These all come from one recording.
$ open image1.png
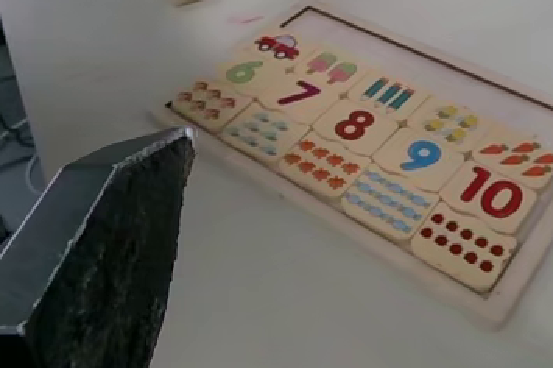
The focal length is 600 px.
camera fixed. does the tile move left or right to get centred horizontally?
Left
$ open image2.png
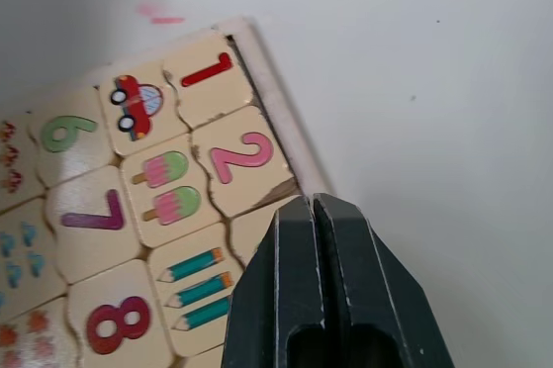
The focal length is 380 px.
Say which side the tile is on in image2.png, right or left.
Left
